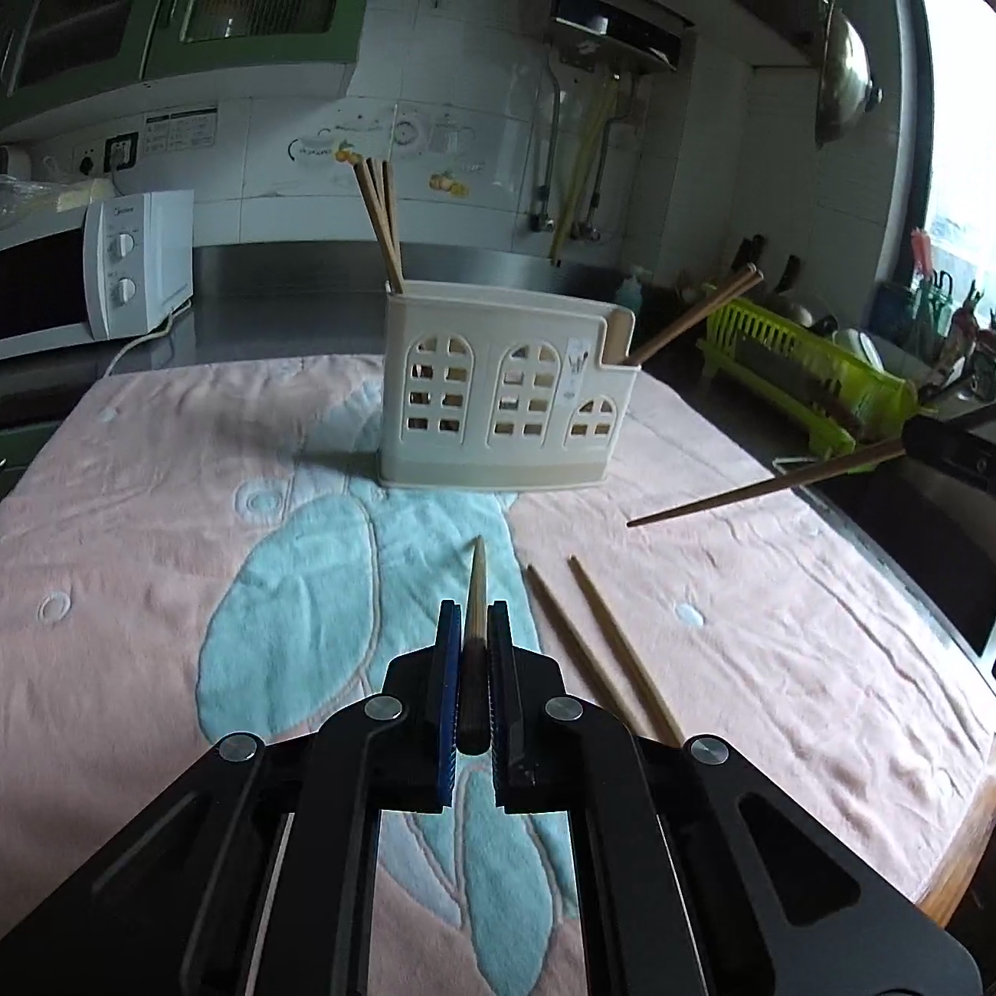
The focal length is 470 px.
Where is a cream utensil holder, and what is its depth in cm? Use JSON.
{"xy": [511, 399], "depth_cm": 32.5}
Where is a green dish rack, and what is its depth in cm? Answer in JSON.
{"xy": [810, 368], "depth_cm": 61.2}
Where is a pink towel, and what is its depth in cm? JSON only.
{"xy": [127, 536], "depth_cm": 25.4}
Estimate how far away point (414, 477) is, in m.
0.349
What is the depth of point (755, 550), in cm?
34.5
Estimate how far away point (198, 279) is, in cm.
84.7
